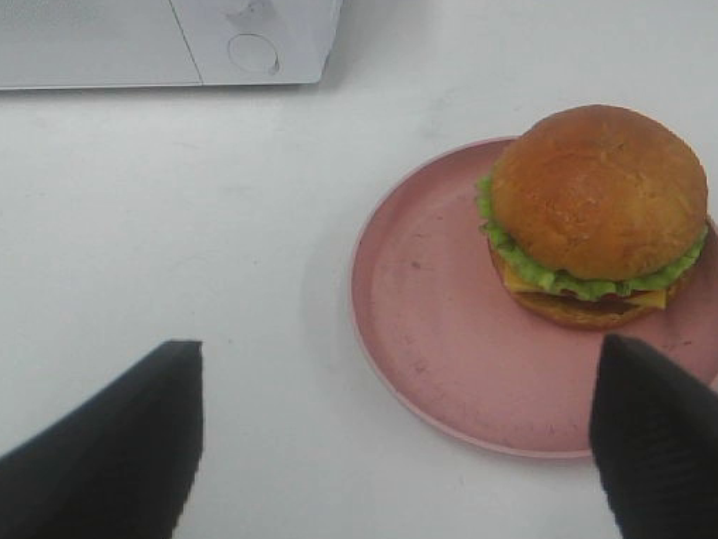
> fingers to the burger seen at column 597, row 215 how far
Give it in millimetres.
226
